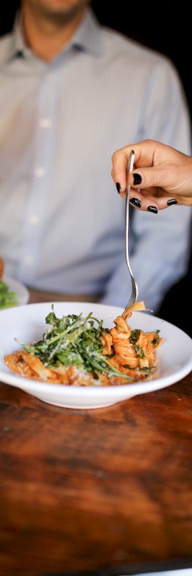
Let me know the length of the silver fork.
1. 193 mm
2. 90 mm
1.
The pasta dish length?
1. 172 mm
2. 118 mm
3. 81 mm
1.
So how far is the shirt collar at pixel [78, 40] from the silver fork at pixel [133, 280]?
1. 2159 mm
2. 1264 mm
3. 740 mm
3.
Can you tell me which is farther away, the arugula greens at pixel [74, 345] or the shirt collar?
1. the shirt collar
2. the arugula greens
1.
